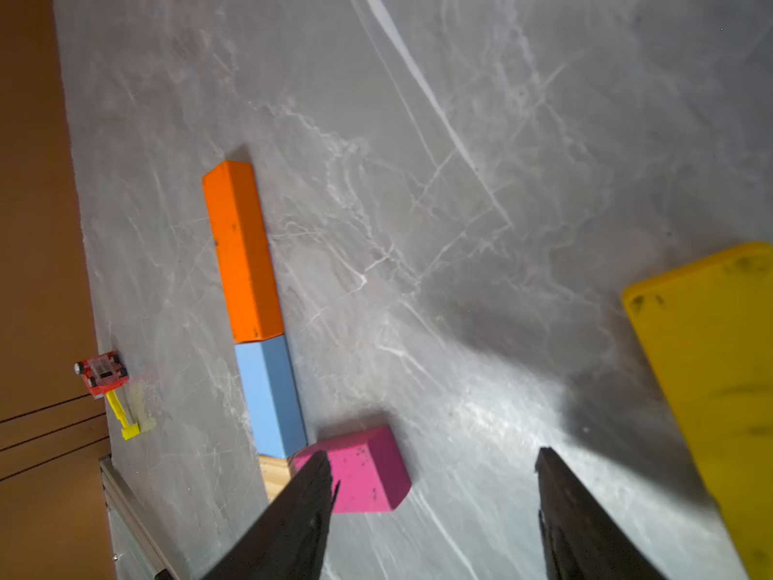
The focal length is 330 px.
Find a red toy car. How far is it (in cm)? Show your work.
Pixel: (105, 375)
Edges: (94, 358), (111, 390)
Size in pixels = √((111 − 94)² + (390 − 358)²) = 36 px
Real size ≈ 4.0 cm
Depth = focal length × real size / size in pixels = 330 × 4.0 / 36 = 36.7 cm
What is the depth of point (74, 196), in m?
0.366
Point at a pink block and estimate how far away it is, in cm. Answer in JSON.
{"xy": [365, 460], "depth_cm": 13.8}
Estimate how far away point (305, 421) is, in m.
0.183
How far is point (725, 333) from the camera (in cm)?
7.0
